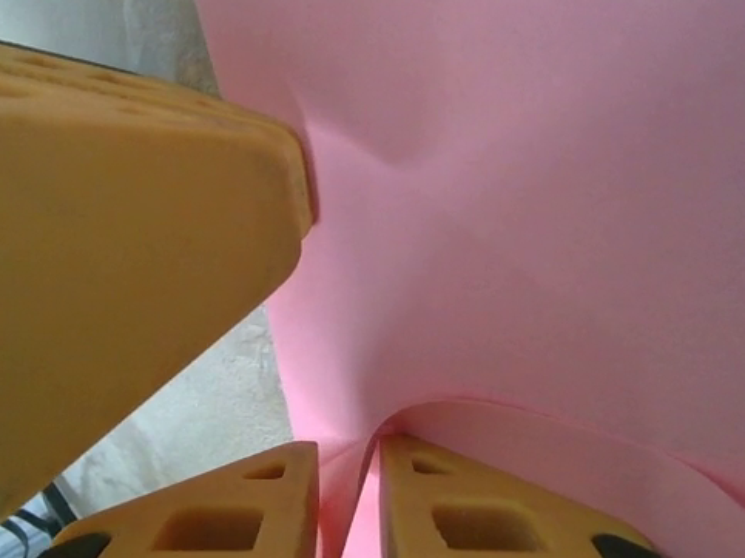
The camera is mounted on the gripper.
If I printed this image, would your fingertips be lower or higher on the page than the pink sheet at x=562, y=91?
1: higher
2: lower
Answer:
2
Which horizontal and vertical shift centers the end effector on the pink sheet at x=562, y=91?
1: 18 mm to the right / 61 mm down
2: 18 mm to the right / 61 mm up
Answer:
2
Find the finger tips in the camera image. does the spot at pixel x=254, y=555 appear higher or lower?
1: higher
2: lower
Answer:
2
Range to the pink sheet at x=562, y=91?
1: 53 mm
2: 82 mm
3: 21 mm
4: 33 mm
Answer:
1
